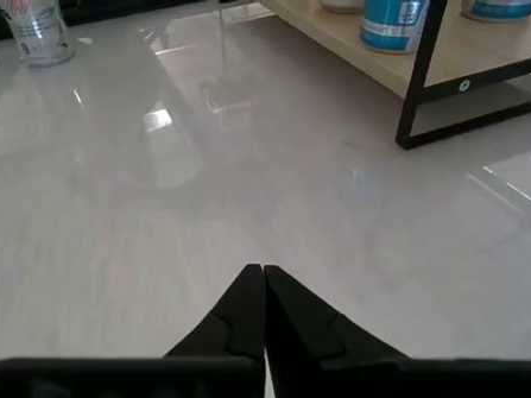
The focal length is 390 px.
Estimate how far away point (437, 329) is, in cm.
16.9
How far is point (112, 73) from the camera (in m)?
0.403
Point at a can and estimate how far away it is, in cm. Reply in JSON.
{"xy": [49, 25], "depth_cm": 40.3}
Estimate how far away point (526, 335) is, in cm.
16.4
